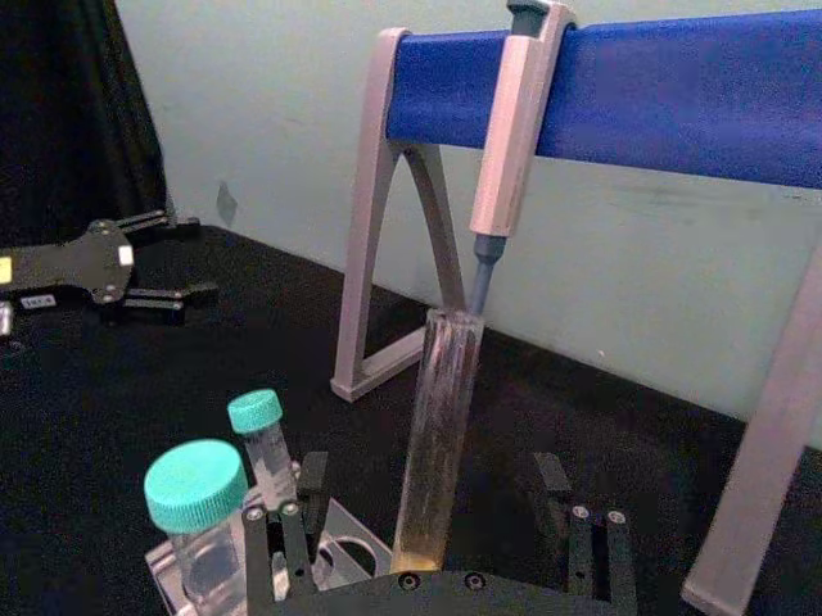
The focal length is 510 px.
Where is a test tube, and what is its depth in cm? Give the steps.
Position in the image: (446, 375)
Edges: (410, 439), (461, 447)
Apparent span = sqrt((461 - 410)**2 + (447 - 439)**2) = 52 px
Real span ~ 1.7 cm
Depth = focal length * real span / apparent span = 510 * 1.7 / 52 = 16.7 cm
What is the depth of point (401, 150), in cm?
37.9
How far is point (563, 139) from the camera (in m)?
0.273
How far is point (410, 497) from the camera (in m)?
0.173
